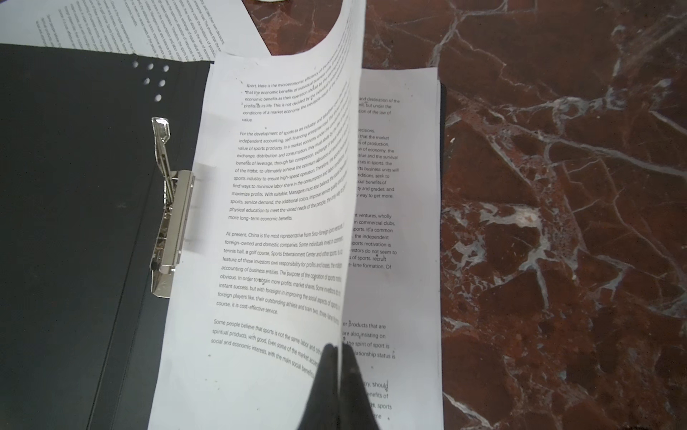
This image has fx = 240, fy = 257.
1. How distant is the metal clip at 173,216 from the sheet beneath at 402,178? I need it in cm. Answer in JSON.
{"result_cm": 18.5}
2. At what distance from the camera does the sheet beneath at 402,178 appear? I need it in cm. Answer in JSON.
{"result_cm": 20.9}
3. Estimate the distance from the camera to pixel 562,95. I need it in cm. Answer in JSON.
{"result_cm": 22.4}
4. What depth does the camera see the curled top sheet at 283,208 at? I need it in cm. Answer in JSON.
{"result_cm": 20.4}
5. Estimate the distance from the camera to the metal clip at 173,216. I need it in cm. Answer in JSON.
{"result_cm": 18.4}
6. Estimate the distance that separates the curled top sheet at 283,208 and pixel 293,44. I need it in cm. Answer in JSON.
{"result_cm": 15.7}
